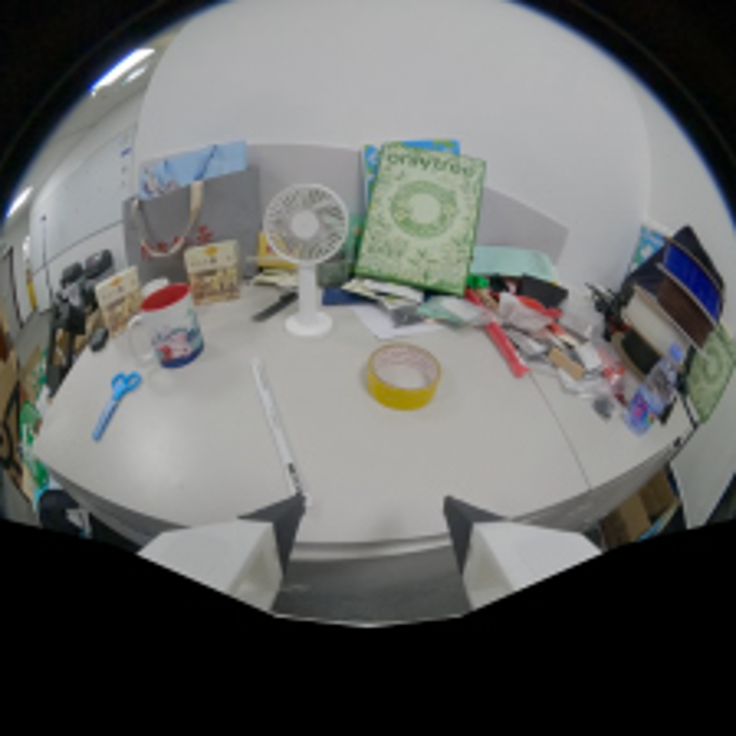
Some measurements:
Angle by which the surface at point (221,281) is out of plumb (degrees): 2
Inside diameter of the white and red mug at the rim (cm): 7
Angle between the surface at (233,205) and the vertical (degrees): 0
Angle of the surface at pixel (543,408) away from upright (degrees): 90
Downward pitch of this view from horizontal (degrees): 40
